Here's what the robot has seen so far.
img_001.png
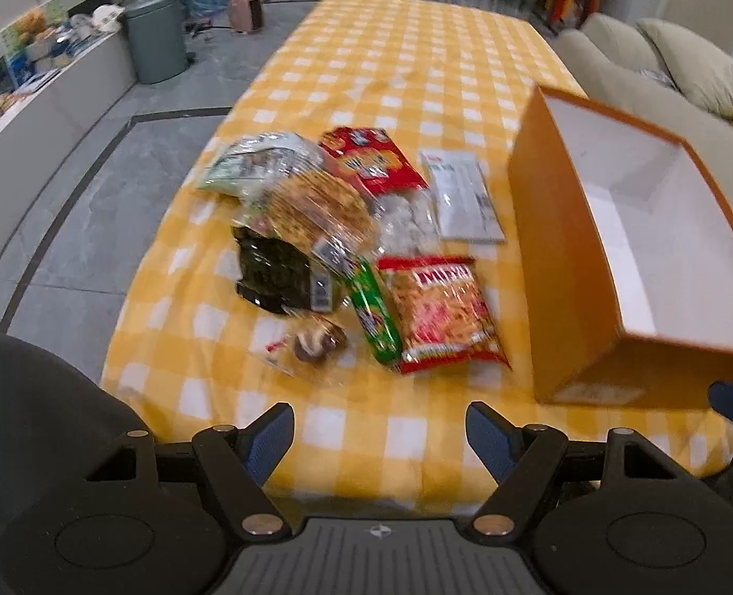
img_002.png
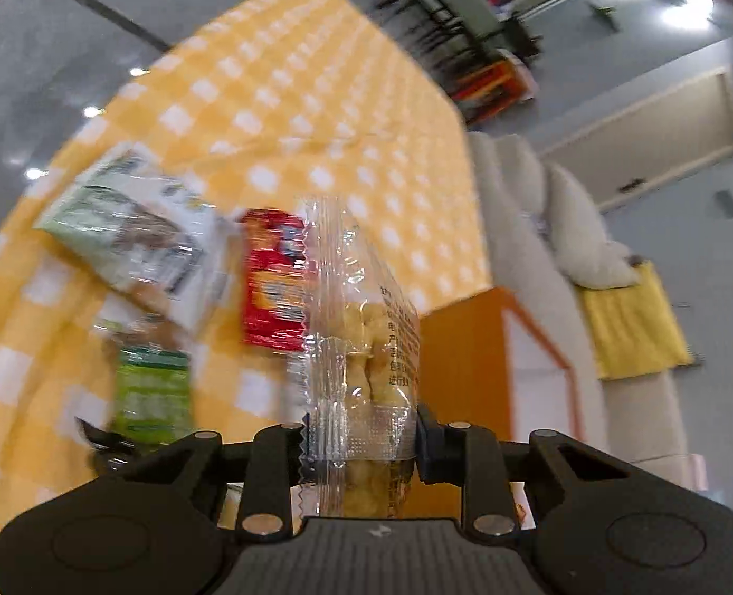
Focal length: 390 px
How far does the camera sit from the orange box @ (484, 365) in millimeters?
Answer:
322
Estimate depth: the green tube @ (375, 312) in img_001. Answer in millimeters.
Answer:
283
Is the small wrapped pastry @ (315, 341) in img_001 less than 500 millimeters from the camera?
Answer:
yes
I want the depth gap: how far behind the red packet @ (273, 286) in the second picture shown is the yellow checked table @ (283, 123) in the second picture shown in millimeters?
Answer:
122
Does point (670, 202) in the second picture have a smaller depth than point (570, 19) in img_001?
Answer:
yes
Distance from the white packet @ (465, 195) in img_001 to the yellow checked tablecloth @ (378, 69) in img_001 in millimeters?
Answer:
328
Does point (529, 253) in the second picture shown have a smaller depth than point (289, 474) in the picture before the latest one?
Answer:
no
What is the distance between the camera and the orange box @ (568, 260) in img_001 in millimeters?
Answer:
250
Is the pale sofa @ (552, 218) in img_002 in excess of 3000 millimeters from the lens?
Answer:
no
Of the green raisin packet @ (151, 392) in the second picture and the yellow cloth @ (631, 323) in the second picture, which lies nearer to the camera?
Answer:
green raisin packet
